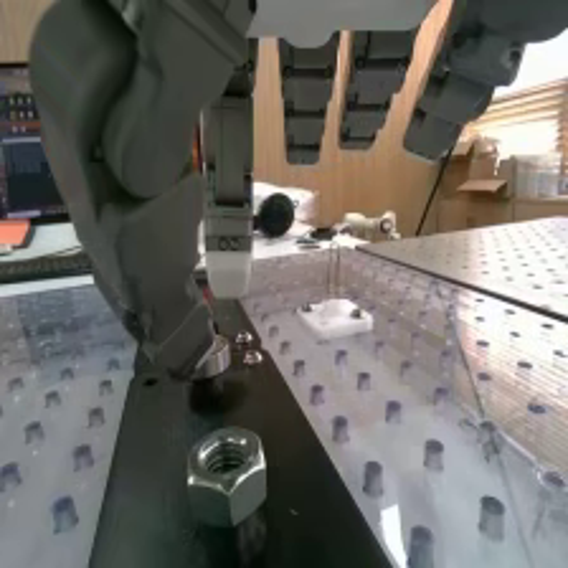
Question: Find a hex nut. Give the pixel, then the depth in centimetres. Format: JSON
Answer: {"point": [229, 475], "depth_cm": 7.9}

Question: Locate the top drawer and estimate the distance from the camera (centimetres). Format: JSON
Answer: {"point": null, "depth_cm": null}

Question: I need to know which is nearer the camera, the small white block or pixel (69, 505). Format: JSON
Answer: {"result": "pixel (69, 505)"}

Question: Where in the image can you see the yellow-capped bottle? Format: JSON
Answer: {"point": null}

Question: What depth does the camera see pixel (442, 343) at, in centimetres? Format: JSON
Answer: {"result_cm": 19.4}

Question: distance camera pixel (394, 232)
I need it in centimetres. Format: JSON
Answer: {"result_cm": 277.5}

